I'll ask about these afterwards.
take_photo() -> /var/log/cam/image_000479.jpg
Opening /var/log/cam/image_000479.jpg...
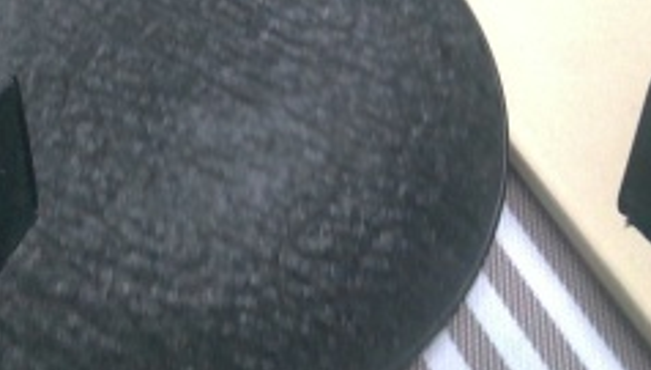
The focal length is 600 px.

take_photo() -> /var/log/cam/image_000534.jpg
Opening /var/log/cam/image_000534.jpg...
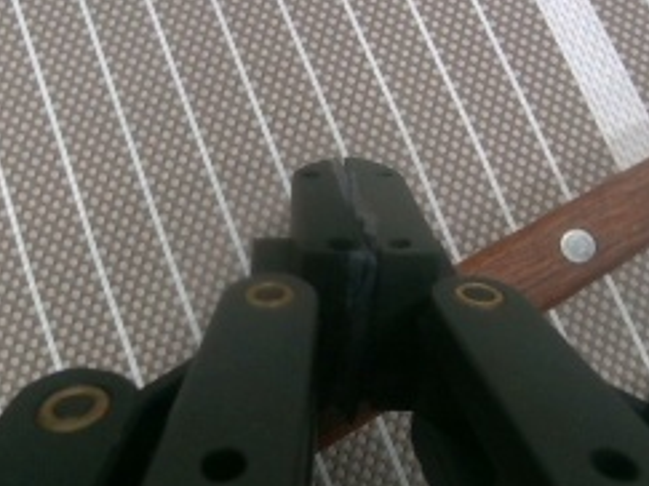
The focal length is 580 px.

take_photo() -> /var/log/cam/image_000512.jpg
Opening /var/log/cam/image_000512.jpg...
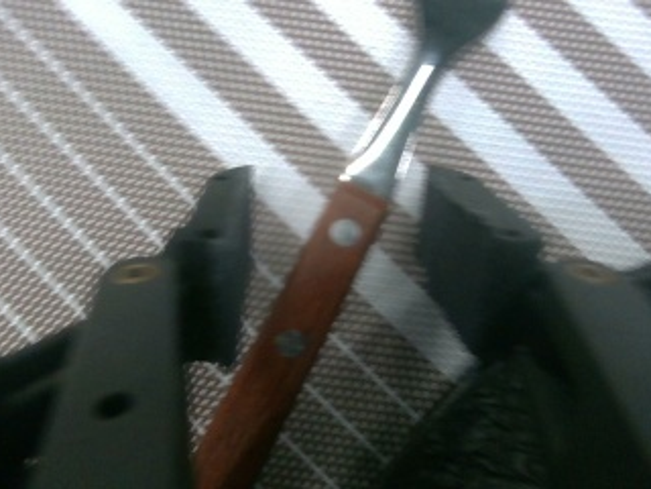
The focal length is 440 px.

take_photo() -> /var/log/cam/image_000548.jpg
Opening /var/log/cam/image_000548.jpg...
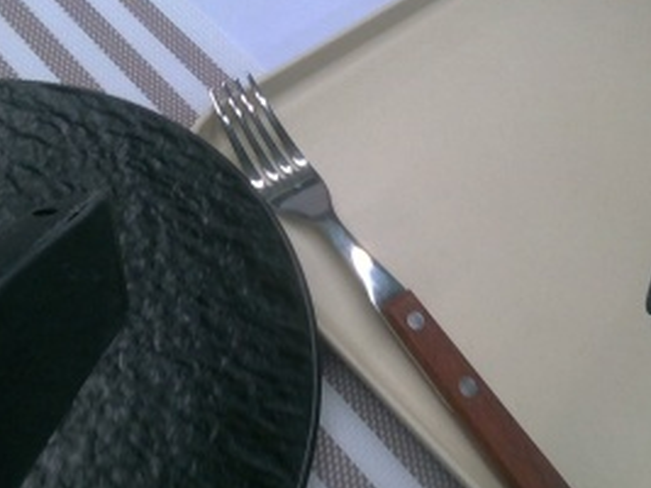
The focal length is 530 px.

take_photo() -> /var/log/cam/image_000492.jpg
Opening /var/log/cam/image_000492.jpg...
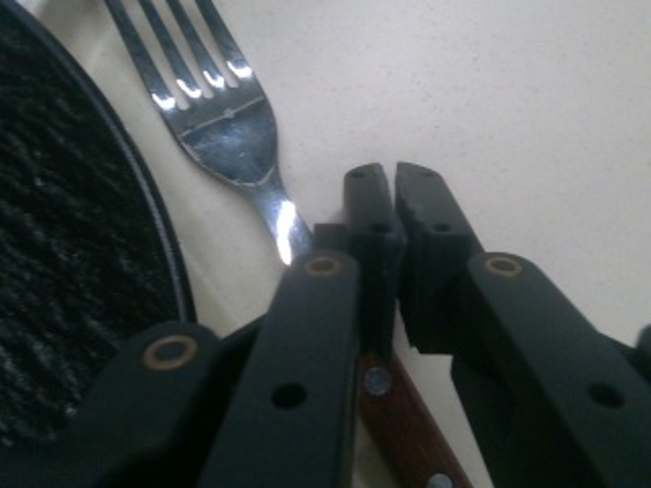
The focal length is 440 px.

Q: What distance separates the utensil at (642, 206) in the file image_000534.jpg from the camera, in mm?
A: 110
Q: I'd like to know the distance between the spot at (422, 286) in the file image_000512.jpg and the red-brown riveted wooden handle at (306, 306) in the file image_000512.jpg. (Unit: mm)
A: 32
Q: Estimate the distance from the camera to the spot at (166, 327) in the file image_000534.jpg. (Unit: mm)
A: 104
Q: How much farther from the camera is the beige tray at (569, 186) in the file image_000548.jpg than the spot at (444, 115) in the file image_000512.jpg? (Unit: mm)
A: 110
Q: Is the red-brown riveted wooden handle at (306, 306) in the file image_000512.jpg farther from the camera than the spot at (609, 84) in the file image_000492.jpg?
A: nope
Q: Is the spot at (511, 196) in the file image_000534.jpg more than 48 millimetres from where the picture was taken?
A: yep
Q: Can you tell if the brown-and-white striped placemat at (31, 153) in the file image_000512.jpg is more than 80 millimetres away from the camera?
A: yep
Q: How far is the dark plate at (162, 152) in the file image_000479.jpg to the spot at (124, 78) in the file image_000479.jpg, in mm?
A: 30
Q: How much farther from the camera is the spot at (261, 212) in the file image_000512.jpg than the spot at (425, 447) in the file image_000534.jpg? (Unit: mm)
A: 23
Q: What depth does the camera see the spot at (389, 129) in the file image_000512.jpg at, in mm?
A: 110
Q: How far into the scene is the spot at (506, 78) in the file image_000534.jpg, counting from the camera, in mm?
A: 119
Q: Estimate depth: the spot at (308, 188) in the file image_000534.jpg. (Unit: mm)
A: 98
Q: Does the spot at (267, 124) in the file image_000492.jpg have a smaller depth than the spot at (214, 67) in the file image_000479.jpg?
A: yep
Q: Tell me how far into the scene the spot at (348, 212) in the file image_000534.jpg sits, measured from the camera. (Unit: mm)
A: 92
